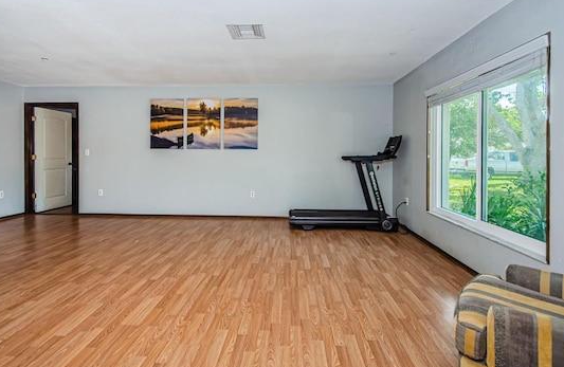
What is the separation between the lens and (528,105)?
2853mm

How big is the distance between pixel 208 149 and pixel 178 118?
2.50 ft

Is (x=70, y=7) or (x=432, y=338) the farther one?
(x=70, y=7)

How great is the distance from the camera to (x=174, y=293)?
2860 millimetres

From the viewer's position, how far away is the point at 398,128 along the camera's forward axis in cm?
591

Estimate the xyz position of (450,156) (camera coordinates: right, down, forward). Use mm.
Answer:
(1976, -322, 4337)

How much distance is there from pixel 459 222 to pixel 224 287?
99.5 inches

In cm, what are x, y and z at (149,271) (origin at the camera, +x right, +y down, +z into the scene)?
(-125, 83, 342)

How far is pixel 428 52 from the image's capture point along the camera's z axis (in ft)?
14.2

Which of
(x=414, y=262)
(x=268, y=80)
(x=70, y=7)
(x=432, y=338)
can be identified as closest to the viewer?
(x=432, y=338)

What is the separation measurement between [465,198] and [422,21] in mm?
1864

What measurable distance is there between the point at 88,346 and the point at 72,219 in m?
4.81

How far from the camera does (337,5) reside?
3.01 metres

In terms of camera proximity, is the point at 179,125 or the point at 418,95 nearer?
the point at 418,95

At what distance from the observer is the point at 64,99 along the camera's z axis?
6449mm

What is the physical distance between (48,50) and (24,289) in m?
2.87

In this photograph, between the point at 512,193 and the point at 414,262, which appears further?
the point at 414,262

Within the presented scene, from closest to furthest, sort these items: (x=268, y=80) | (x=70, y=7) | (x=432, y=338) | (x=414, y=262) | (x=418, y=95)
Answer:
1. (x=432, y=338)
2. (x=70, y=7)
3. (x=414, y=262)
4. (x=418, y=95)
5. (x=268, y=80)

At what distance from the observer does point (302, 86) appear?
20.5 feet

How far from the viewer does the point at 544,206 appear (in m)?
2.65

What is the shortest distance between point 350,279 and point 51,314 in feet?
7.61

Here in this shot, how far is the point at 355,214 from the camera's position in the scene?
221 inches

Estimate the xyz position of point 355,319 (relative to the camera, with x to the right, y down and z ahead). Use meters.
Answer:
(0.48, 0.90, 2.41)
